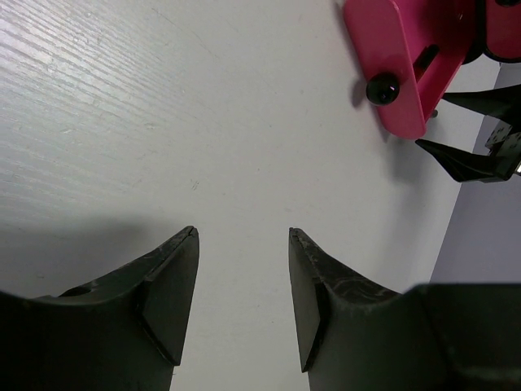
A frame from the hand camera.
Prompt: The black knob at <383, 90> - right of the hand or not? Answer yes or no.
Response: yes

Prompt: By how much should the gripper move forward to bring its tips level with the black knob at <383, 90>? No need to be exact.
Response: about 18 centimeters

